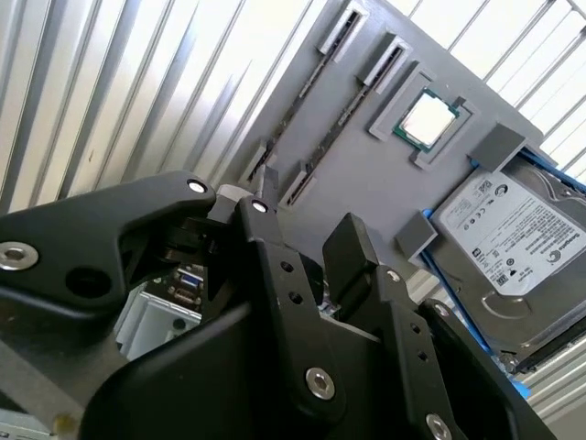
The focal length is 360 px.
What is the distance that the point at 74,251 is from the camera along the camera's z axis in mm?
65

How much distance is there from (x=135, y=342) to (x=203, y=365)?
0.732ft

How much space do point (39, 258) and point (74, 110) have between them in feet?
0.85

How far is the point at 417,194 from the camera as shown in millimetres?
311

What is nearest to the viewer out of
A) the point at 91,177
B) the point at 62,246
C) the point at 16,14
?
the point at 62,246

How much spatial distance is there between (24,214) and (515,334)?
0.791ft

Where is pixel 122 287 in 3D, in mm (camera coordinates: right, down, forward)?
(-30, 12, 64)

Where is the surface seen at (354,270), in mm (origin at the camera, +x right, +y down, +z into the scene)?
(22, 18, 130)

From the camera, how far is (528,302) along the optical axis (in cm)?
21.2

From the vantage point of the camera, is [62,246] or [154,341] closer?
[62,246]

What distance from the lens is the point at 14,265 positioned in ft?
0.19

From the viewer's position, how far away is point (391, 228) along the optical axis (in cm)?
32.7

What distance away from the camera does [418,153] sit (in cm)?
28.5

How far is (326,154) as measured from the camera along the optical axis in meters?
0.27

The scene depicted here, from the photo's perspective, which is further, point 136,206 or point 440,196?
point 440,196

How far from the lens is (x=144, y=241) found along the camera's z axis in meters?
0.09

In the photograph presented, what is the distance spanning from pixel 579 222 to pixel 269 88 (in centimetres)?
21.6

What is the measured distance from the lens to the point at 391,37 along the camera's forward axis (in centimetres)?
24.1

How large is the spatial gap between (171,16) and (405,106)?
17.4cm

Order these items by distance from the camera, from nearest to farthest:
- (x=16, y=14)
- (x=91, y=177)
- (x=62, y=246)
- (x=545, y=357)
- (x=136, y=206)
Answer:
(x=62, y=246), (x=136, y=206), (x=545, y=357), (x=16, y=14), (x=91, y=177)

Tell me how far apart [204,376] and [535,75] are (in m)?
0.32

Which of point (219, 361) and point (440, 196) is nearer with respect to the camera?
point (219, 361)

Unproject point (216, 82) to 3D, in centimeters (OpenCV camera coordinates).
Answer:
(-5.5, -10.0, 26.4)
